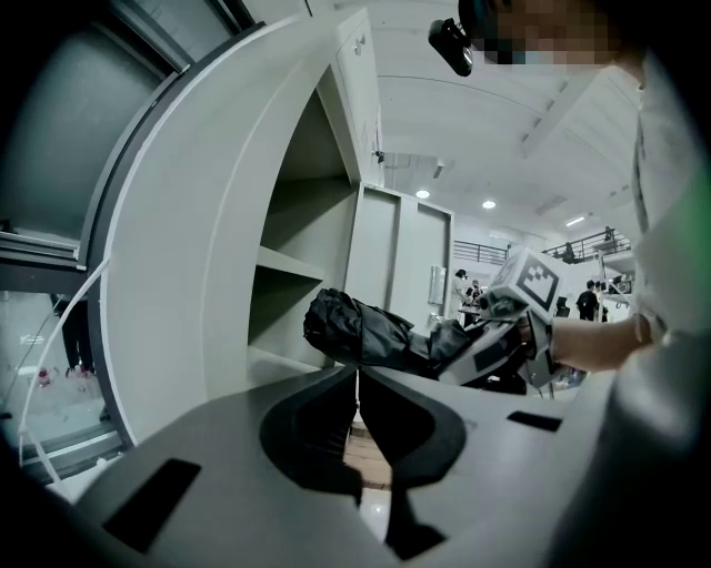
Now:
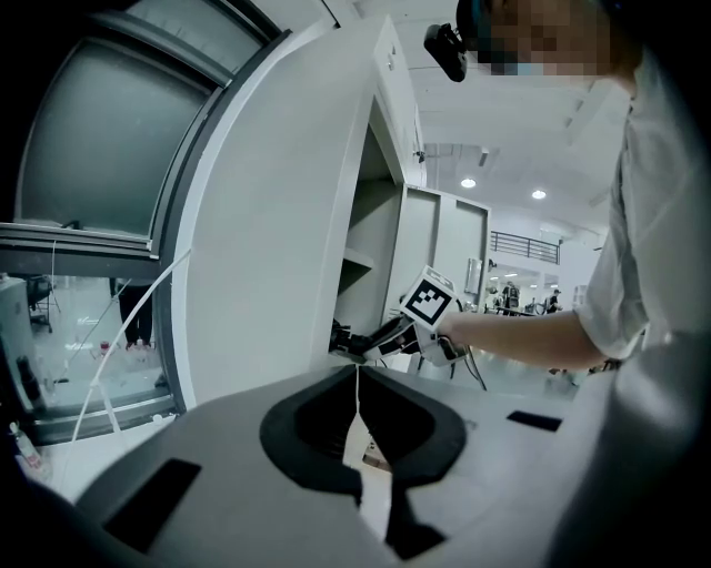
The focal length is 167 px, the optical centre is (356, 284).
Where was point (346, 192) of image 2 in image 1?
[261, 163]
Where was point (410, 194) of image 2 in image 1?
[367, 194]
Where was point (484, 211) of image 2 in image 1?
[447, 215]
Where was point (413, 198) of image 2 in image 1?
[371, 198]
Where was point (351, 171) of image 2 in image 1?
[276, 135]
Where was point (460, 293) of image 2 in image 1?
[425, 304]
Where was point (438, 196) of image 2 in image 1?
[398, 198]
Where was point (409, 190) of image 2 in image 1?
[366, 189]
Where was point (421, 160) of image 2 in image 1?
[380, 160]
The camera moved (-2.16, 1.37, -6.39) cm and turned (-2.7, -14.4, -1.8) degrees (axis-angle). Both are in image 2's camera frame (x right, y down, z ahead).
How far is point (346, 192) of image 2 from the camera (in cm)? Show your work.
Match in image 1: (261, 163)
Lens distortion: too large to triangulate
Estimated depth ≈ 14.5 cm
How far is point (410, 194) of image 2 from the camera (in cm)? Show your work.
Match in image 1: (367, 194)
Lens distortion: too large to triangulate
Estimated depth ≈ 38.6 cm
